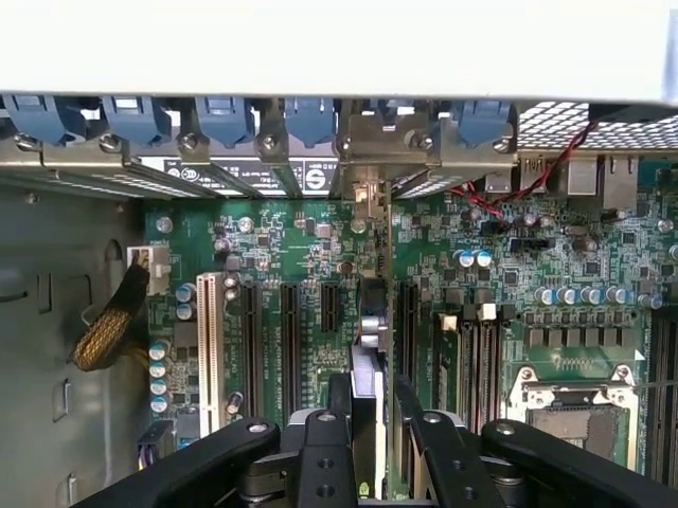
Relative to the camera, the motherboard near (286, 255) sits at a depth of 218 mm.
The motherboard near (286, 255) and the spot at pixel (410, 187) sit about 85 mm from each other.
In camera coordinates, the spot at pixel (395, 243) has a depth of 221 mm.
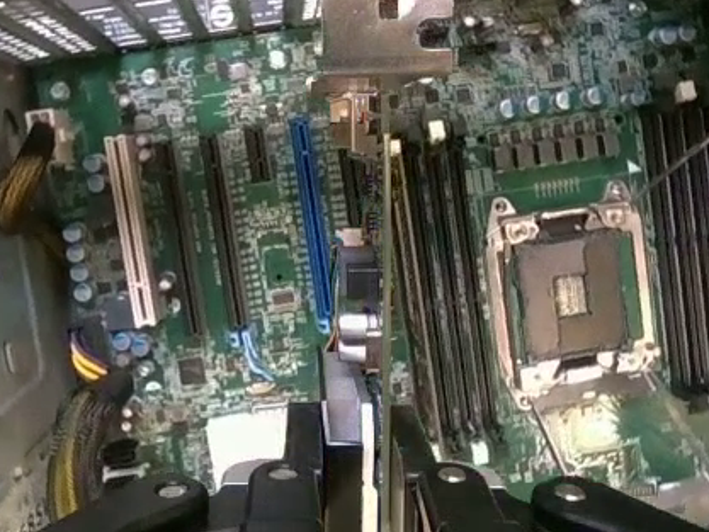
Relative to the camera, the gpu near (354, 311) sits at a depth of 146 mm.
The spot at pixel (706, 201) and the gpu near (354, 311) sit about 248 mm from each other.
In camera coordinates, the spot at pixel (327, 186) has a depth of 307 mm.
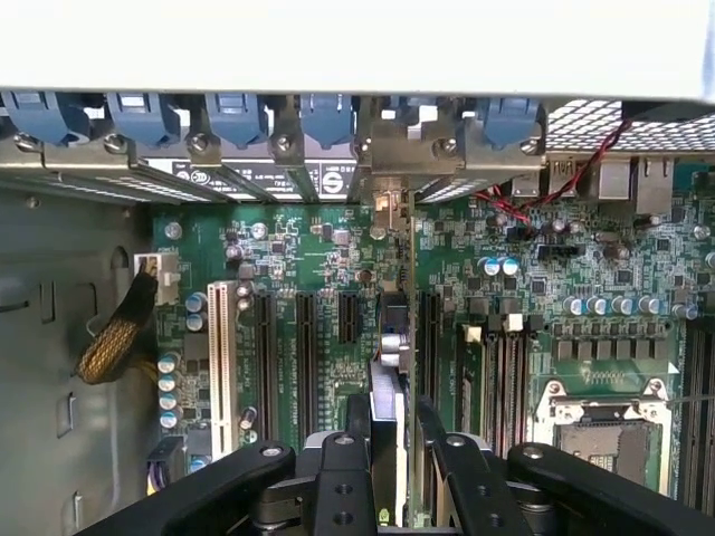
Relative to the camera, the CPU socket near (598, 429) sits at a depth of 229 mm.
The CPU socket near (598, 429) and the green motherboard near (303, 269) sit about 175 mm from each other.
In camera coordinates, the spot at pixel (223, 122) has a depth of 94 mm.
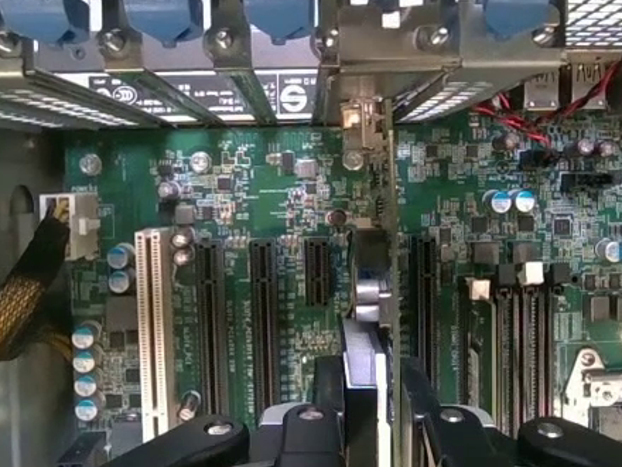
Relative to the camera, the spot at pixel (331, 177) sits at a depth of 214 mm.
The spot at pixel (403, 45) and the green motherboard near (243, 190) sit about 120 mm from each other.
In camera coordinates, the green motherboard near (243, 190) has a depth of 215 mm.
